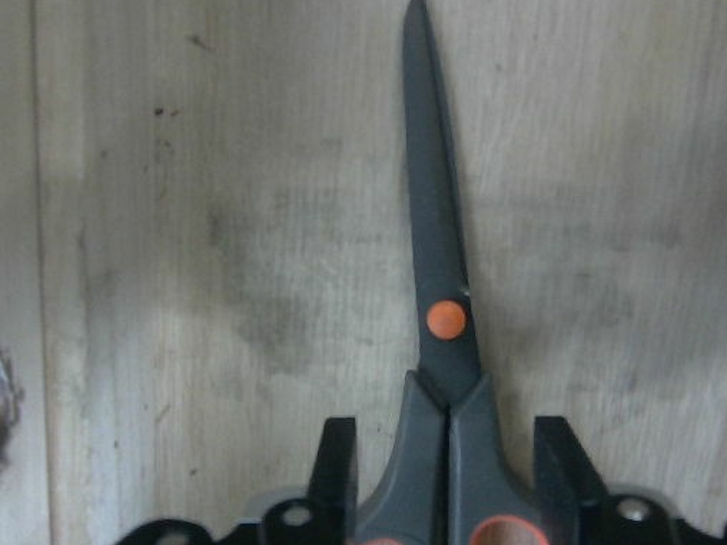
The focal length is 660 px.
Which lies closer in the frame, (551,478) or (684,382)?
(551,478)

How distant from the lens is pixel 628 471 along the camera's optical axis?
0.176 meters

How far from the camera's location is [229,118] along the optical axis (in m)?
0.164

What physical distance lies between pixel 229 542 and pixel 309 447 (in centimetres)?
6.7

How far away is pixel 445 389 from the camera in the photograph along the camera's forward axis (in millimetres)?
163

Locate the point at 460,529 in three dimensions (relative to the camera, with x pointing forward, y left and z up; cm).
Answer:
(16.2, -2.4, -6.3)

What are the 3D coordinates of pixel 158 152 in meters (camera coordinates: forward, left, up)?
(0.167, 0.051, 0.030)

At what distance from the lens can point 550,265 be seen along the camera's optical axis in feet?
0.546

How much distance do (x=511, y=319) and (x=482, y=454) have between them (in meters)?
0.035

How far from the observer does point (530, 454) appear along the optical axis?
0.178 meters

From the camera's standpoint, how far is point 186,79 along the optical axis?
16.2 cm

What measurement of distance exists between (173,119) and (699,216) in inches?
5.21

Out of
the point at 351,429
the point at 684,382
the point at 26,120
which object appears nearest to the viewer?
the point at 26,120

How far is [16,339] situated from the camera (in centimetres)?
13.3

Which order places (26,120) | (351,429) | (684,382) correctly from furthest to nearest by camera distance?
(684,382), (351,429), (26,120)

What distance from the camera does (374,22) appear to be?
0.158 m

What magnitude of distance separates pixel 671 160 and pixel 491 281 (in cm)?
5.3

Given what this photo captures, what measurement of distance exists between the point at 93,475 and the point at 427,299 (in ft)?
0.289

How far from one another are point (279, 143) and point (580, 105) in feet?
0.243

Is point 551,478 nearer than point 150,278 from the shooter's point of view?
Yes

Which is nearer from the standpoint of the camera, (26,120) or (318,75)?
(26,120)

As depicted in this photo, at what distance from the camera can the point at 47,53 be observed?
12.8 cm

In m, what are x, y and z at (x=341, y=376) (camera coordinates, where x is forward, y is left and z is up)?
(0.178, 0.006, -0.028)
